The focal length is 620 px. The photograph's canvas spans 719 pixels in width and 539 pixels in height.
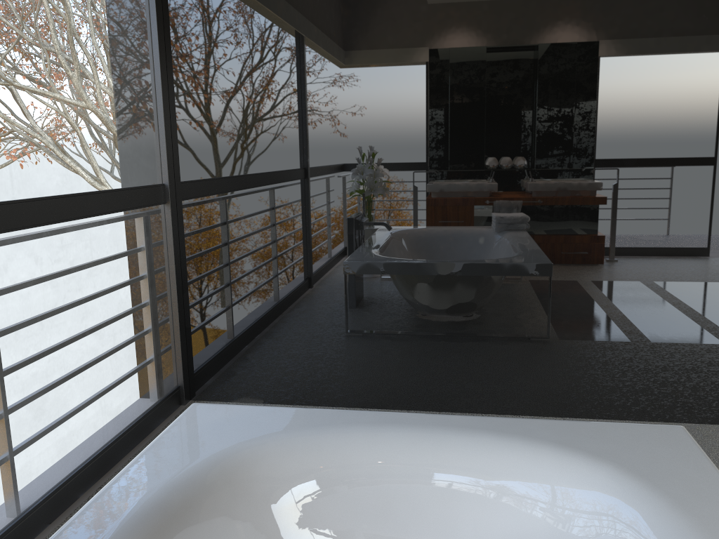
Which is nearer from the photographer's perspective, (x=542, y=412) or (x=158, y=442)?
(x=158, y=442)

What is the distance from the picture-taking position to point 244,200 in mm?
2888

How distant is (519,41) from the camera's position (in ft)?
8.46

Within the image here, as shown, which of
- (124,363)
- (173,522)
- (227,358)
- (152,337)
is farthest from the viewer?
(152,337)

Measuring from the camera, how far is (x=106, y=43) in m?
13.7

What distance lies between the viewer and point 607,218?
2.65 meters

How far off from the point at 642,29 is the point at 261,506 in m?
2.28

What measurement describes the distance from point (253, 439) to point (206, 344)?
5.15 feet

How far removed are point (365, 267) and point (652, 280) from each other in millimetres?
1241

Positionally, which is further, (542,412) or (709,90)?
(542,412)

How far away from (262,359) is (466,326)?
3.24 ft

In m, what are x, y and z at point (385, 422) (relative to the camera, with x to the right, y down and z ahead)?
(0.07, 0.42, 1.64)

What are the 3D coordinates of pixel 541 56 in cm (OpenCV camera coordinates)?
(75, -86, 258)

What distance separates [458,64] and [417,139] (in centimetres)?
35

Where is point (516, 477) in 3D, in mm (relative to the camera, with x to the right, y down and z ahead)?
(368, 503, 1461)

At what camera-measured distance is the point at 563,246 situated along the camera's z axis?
8.85 feet

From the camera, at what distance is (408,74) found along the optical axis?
267cm

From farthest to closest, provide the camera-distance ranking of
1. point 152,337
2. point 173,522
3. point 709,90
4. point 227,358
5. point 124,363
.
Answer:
1. point 152,337
2. point 124,363
3. point 227,358
4. point 709,90
5. point 173,522

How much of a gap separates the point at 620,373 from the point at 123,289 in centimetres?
308

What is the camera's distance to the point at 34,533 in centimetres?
201

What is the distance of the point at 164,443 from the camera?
5.06 feet

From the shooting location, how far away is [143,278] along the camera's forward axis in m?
6.26
